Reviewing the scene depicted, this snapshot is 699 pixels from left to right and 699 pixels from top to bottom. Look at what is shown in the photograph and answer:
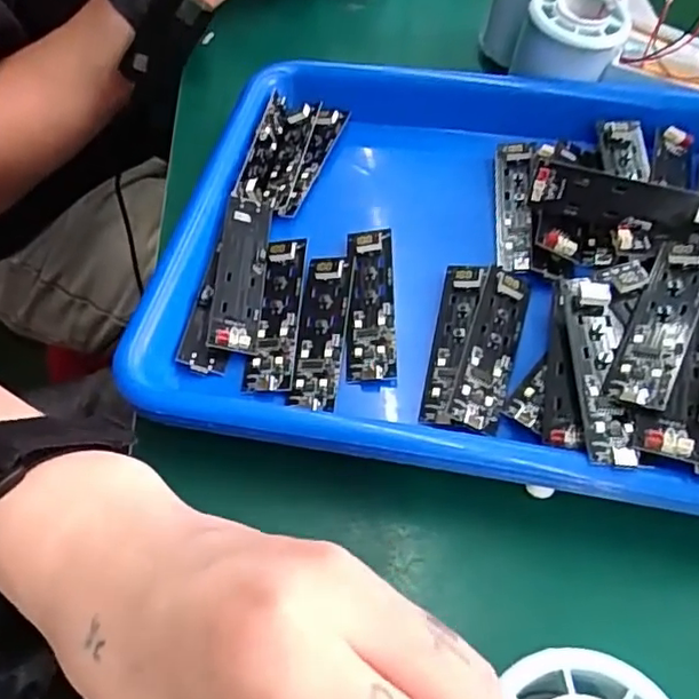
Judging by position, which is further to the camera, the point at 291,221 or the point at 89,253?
the point at 89,253

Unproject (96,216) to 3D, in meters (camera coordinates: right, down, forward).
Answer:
(-0.225, -0.118, 0.603)

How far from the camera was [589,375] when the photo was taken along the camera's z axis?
0.276m

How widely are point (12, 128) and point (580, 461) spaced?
0.450 m

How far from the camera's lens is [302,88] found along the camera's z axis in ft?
1.356

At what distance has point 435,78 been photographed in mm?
403

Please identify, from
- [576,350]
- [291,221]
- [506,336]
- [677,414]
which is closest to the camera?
[677,414]

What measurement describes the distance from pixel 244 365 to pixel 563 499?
15.3 cm

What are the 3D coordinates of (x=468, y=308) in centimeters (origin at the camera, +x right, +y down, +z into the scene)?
(5.6, -1.9, 32.6)

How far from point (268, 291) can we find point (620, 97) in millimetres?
226

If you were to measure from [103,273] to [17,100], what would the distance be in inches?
6.73

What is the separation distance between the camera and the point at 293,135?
41.1cm

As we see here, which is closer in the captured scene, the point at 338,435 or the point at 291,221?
the point at 338,435

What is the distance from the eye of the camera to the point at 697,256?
0.296m

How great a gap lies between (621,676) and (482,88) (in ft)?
1.060

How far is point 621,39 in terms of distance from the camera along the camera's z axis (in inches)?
15.82

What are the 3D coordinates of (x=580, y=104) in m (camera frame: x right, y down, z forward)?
(0.129, -0.137, 0.390)

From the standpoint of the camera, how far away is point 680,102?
0.386 metres

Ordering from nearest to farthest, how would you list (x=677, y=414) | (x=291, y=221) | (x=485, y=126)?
1. (x=677, y=414)
2. (x=291, y=221)
3. (x=485, y=126)

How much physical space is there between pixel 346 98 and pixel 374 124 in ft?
0.076

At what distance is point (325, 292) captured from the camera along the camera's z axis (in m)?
0.334

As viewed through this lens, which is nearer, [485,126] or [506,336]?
[506,336]

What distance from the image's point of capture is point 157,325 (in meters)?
0.308
